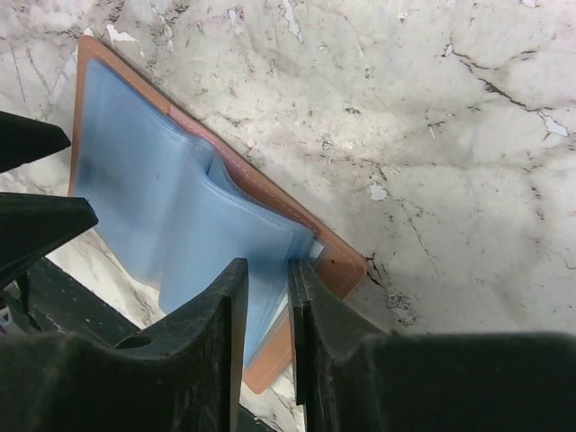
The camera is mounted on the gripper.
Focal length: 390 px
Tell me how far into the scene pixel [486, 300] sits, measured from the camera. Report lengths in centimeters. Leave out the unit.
12.0

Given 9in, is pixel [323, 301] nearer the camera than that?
Yes

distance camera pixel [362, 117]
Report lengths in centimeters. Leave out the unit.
12.1

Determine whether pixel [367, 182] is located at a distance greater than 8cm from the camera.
Yes

